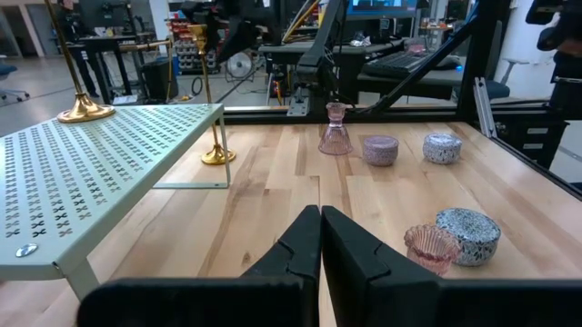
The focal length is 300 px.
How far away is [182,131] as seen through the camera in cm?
32.4

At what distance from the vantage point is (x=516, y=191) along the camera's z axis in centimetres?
42.5

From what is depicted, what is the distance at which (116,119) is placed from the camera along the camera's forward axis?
37.3 centimetres

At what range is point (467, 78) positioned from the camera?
2.213 ft

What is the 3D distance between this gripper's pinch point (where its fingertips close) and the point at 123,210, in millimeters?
164

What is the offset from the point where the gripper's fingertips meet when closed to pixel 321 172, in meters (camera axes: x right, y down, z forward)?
(0.035, -0.010, 0.371)

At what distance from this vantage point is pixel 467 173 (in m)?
0.475

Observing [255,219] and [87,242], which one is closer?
[87,242]

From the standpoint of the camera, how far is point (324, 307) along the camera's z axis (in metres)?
0.241

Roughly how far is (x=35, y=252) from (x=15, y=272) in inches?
0.51

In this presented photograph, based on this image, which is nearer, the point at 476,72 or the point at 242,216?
the point at 242,216

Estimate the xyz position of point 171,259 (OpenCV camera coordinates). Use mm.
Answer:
(-136, 103, 326)

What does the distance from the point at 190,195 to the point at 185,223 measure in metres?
0.067

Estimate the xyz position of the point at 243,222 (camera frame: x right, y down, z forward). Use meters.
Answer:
(-0.064, 0.071, 0.377)

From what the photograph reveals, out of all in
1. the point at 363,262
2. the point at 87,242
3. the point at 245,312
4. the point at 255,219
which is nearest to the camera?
the point at 245,312

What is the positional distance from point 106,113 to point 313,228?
41.2 cm

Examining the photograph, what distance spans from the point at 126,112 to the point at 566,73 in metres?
0.912

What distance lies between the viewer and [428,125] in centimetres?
66.7

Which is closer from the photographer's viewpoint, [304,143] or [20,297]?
[20,297]

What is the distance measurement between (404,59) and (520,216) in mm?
711

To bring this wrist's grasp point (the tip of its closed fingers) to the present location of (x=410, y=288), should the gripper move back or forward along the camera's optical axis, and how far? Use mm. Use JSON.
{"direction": "back", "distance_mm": 67}

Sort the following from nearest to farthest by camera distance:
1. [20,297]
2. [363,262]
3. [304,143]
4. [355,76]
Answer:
[363,262], [20,297], [304,143], [355,76]

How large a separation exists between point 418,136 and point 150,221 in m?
0.529

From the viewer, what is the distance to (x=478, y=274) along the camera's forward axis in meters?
0.296

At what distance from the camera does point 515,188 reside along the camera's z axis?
1.418ft

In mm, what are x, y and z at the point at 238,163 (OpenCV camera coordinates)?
(-96, -6, 517)

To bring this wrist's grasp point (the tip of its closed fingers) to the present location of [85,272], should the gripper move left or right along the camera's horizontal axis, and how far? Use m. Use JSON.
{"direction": "left", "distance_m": 0.134}
